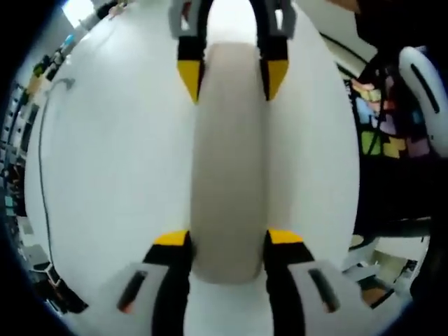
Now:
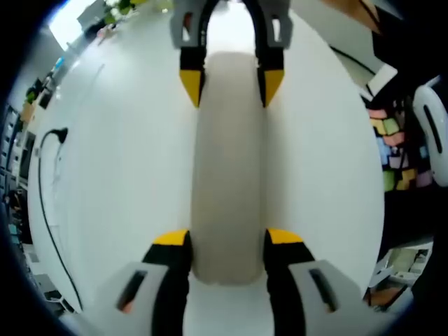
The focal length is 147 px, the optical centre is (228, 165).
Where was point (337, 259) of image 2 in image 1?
[283, 178]
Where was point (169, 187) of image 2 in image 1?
[133, 93]
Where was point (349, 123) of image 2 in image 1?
[303, 61]
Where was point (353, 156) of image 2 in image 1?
[303, 81]
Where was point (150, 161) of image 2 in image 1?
[127, 80]
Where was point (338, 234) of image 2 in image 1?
[281, 143]
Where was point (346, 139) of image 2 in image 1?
[296, 69]
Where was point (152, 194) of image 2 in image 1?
[121, 99]
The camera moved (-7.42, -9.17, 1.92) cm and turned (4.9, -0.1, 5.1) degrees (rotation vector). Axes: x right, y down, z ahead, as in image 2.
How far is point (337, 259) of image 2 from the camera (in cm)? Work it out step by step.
In image 1: (283, 178)
Lens distortion: too large to triangulate
Estimated depth ≈ 11.0 cm
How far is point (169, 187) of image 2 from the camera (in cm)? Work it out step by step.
In image 1: (133, 93)
Lens distortion: too large to triangulate
Estimated depth ≈ 13.2 cm
